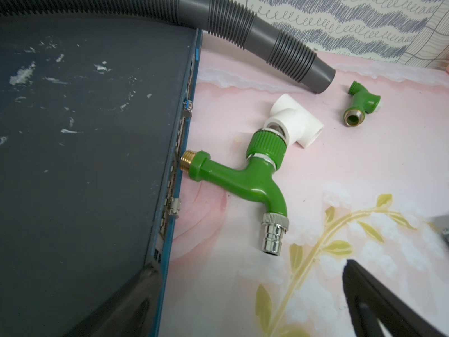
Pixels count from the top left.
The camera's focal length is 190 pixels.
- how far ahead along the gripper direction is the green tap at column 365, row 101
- 0.238 metres or so.
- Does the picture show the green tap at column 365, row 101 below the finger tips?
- No.
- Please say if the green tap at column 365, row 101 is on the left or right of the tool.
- Right.
